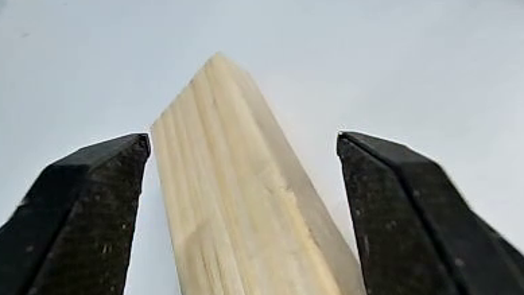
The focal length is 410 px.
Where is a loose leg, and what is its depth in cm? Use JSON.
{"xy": [252, 282], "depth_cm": 9.6}
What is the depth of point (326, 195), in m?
0.112
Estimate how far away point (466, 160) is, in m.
0.098
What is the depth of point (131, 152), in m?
0.097
